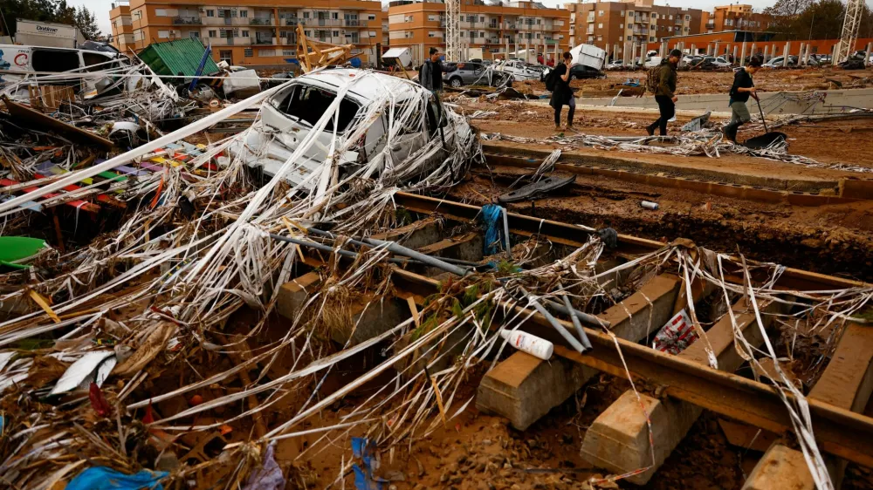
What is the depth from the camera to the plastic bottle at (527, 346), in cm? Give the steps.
Edge pixels: (500, 332), (553, 353)
True span across the view ≈ 35.5 cm
Span in the image = √((553 − 500)² + (353 − 332)²) = 57 px
Focal length ≈ 570 px
Depth = focal length × true span ÷ span in the image = 570 × 35.5 ÷ 57 = 355.0 cm
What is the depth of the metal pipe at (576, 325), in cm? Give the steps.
Edge pixels: (563, 294), (589, 350)
True span across the view ≈ 37.6 cm
Span in the image = √((589 − 563)² + (350 − 294)²) = 62 px
Depth = focal length × true span ÷ span in the image = 570 × 37.6 ÷ 62 = 345.7 cm
